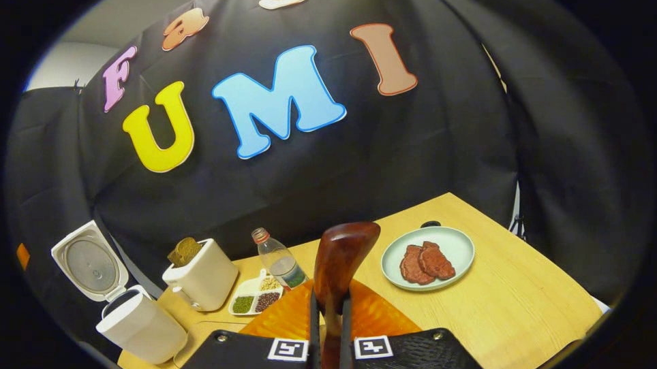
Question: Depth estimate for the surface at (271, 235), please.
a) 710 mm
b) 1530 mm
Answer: a

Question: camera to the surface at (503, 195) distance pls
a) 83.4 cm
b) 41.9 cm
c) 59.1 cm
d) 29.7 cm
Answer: c

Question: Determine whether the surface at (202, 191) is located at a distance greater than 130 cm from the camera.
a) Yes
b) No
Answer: b

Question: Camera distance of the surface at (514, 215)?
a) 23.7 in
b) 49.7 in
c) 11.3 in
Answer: a

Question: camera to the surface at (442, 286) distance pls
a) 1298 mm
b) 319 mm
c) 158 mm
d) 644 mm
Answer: b

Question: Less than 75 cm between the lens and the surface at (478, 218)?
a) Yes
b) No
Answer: a

